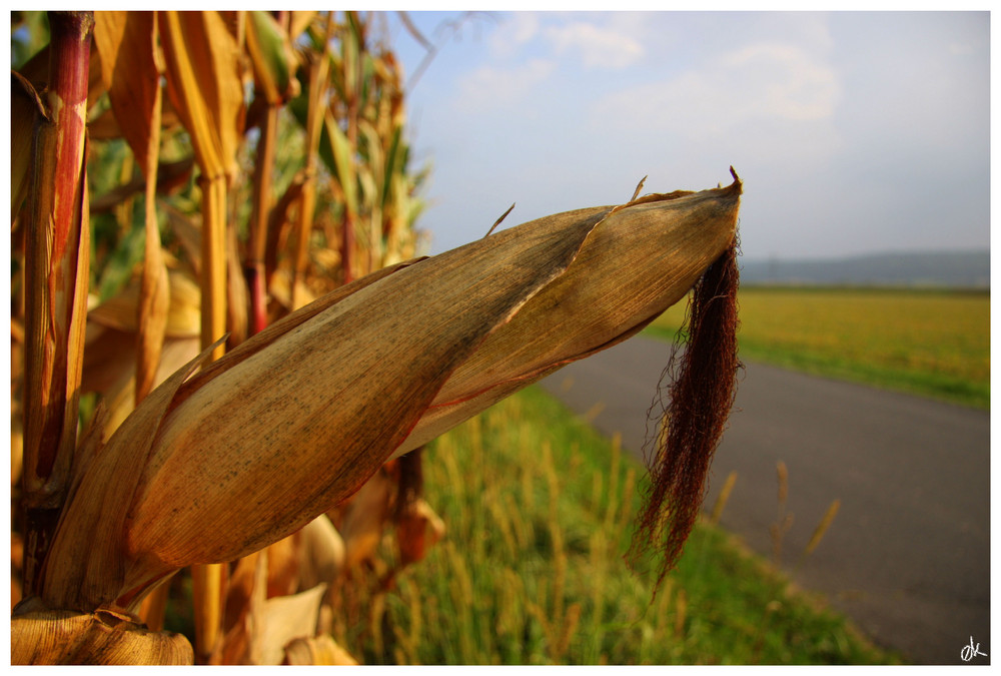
**Depth estimate for the red corn stalk located at (x=54, y=284), please.**
Its depth is about 22 centimetres.

**Could you estimate how far the corn husk located at (x=368, y=386) is from the camera?**
I'd say 20 centimetres.

**From the camera, how far is the spot at pixel (x=62, y=514)?**
Somewhere near 22 centimetres.

**Can you estimate how far the red corn stalk located at (x=54, y=284) is from the corn husk located at (x=368, y=386)?**
Roughly 12 centimetres.

**Report the depth value at the spot at pixel (x=59, y=188).**
23 centimetres or so.

**Between the spot at pixel (x=66, y=425) and the spot at pixel (x=59, y=188), what's the distance?**
About 8 centimetres.

**Tell me the distance between the camera and the spot at pixel (x=659, y=246).**
The camera is 21 centimetres from the spot at pixel (x=659, y=246).

**The spot at pixel (x=66, y=425) — depth?**
About 23 centimetres.

